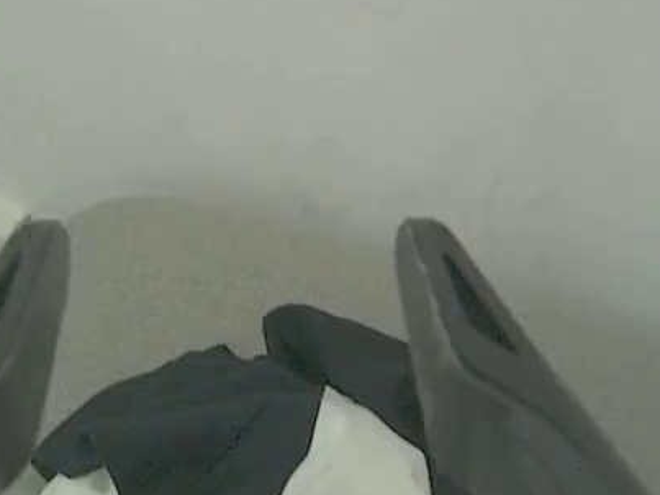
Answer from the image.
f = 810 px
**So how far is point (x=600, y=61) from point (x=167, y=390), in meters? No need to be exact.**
0.35 m.

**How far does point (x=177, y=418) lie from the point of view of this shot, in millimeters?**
357 mm.

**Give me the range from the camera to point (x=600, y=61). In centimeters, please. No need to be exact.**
54 cm.

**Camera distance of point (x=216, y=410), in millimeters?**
369 mm.

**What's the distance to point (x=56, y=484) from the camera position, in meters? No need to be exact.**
0.41 m.

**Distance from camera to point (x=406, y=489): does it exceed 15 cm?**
Yes.

